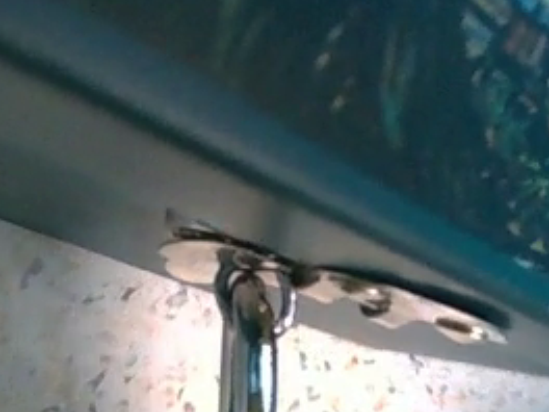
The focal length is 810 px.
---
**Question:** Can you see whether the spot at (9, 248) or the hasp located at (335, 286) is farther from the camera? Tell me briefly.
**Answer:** The spot at (9, 248), I'd say.

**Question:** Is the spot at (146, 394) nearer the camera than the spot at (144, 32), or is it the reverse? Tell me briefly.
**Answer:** Should be the spot at (144, 32).

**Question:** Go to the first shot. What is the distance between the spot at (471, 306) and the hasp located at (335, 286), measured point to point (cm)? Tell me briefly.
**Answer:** roughly 1.6 cm

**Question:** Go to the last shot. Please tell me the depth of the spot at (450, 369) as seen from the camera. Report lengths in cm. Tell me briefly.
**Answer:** I'd estimate 18.8 cm.

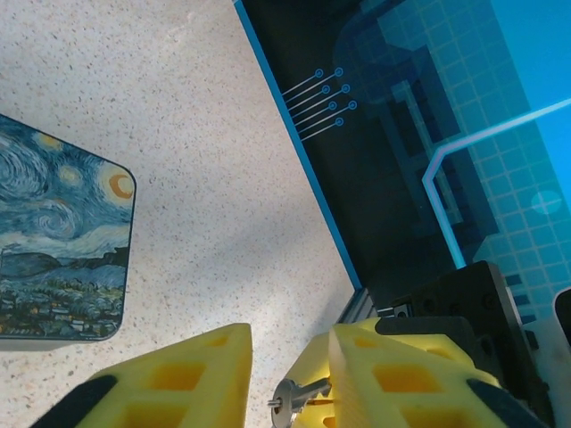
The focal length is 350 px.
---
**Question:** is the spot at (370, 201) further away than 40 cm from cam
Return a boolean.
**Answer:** true

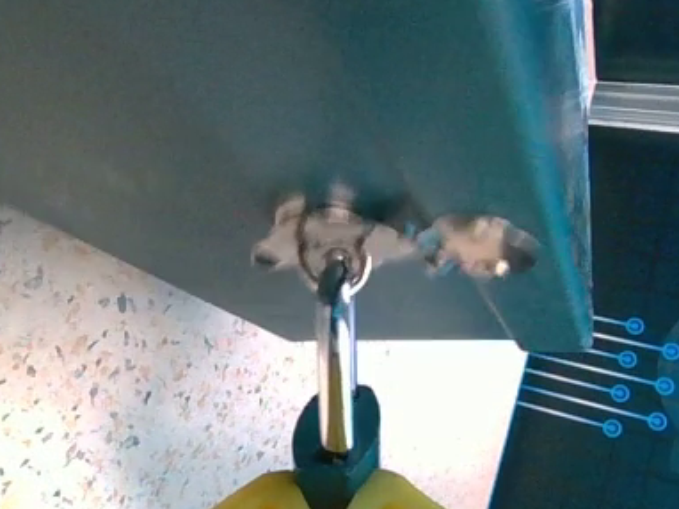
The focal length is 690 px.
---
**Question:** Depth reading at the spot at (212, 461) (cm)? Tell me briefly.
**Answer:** It's about 21.1 cm away.

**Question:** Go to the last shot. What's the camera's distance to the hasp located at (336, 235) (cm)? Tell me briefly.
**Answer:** Around 9.0 cm.

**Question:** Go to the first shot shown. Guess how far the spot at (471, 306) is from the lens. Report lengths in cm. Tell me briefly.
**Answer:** 7.4 cm.

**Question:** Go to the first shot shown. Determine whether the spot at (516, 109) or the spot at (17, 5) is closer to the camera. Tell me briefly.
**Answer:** The spot at (17, 5), it seems.

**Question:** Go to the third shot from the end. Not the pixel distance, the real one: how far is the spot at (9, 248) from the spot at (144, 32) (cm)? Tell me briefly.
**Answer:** Best guess: 7.4 cm.

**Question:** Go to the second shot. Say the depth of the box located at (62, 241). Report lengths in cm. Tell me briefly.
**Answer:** Maybe 21.4 cm.

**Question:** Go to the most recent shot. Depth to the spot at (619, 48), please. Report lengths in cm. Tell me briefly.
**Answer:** It's 75.0 cm away.

